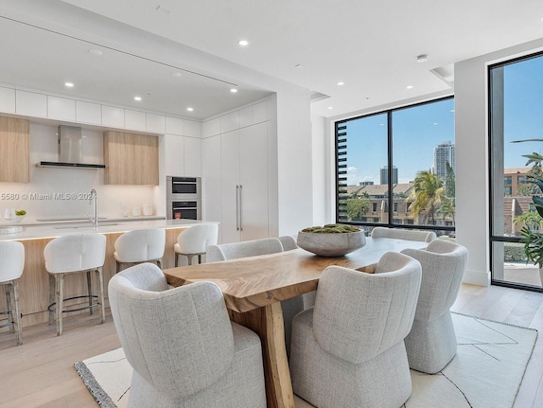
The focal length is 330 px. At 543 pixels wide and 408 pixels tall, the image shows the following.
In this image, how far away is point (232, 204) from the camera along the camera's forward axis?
546 cm

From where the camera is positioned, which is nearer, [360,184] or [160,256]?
[160,256]

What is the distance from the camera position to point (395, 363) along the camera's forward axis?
170cm

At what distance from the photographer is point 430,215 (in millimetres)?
5560

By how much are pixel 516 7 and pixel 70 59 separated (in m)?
4.45

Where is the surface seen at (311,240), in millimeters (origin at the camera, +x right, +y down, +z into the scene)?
(262, 238, 2138)

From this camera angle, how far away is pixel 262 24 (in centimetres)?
311

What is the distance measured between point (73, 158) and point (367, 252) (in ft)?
16.3

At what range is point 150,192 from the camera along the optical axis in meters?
6.29

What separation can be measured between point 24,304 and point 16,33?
2475mm

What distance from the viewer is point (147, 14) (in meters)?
2.92

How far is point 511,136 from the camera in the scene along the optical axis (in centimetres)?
394

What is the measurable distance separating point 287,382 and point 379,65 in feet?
12.6

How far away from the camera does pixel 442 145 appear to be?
212 inches

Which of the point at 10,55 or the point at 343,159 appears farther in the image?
the point at 343,159

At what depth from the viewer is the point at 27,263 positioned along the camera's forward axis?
9.97 feet

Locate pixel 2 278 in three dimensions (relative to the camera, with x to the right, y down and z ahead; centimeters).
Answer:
(-206, 57, 258)

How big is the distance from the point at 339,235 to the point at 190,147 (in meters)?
4.67

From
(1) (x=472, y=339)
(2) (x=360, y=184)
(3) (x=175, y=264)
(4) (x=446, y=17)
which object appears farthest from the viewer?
(2) (x=360, y=184)

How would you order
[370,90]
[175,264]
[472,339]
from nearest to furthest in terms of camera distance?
[472,339], [175,264], [370,90]

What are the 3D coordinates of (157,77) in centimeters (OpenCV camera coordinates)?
(-143, -160, 414)

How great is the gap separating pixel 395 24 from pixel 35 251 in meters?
3.99
